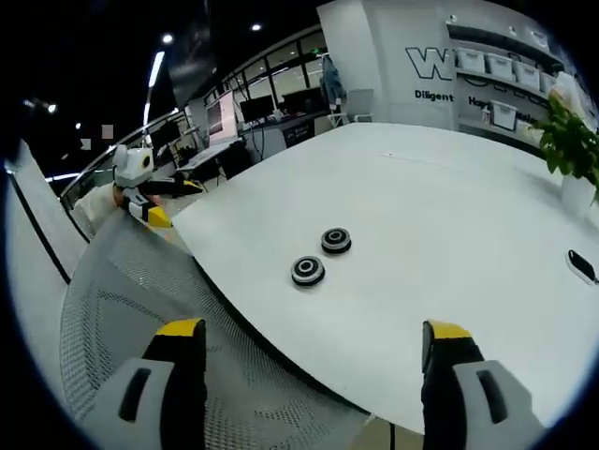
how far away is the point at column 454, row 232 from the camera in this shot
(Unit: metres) 0.256 metres
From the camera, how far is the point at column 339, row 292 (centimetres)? 23.3 centimetres
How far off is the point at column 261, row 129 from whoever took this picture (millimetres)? 2175 millimetres
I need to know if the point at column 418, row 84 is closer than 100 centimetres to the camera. no
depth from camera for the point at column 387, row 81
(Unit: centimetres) 185.7 centimetres
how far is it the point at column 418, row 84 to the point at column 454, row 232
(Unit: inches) 102.0 inches
